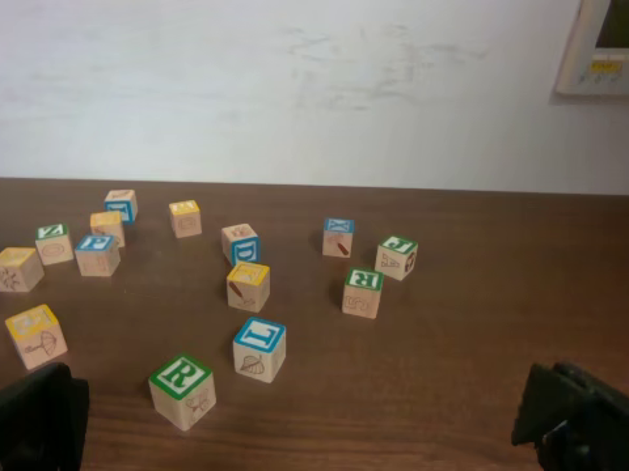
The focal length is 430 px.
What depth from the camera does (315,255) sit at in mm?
470

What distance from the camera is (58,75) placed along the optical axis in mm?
559

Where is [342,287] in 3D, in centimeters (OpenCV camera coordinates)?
(2.7, 5.1, 42.3)

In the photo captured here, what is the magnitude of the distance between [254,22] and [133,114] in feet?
0.705

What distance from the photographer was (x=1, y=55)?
541 millimetres

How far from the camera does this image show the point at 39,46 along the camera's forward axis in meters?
0.539

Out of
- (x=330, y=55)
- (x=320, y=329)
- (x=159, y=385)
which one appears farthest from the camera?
(x=330, y=55)

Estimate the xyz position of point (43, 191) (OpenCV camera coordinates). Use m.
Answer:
(-0.393, -0.064, 0.586)

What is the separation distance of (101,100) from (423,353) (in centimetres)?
53.6

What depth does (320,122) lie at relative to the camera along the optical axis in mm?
613

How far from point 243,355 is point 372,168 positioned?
423 mm

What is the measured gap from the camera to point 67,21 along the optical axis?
0.527 meters

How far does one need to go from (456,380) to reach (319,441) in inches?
4.71

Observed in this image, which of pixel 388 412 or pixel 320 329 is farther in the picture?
pixel 320 329

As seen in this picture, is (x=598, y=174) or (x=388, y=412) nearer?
(x=388, y=412)

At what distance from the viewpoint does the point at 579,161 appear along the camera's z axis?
0.666 m

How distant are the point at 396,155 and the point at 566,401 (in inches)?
23.24

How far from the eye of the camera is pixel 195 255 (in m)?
0.458

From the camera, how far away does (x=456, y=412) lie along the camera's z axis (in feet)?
0.979

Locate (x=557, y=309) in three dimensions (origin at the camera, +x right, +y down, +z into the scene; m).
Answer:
(0.227, 0.069, 0.413)

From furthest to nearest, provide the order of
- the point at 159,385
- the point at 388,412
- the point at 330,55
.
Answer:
the point at 330,55 → the point at 388,412 → the point at 159,385

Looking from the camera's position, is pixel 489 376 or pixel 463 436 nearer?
pixel 463 436

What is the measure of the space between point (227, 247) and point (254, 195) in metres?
0.181
